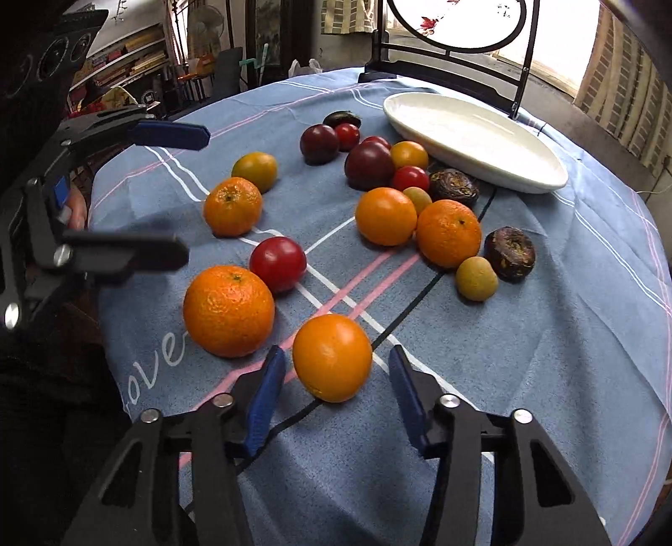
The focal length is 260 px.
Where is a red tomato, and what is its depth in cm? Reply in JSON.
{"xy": [277, 264], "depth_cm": 12.9}
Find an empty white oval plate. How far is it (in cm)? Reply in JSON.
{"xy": [474, 140], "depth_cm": 27.0}
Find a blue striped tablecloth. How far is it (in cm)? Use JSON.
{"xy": [524, 357], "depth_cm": 12.1}
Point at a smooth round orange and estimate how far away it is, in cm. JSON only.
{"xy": [332, 357], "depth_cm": 9.5}
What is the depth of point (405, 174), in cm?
18.1
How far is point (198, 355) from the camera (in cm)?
11.4
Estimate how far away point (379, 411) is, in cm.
10.7
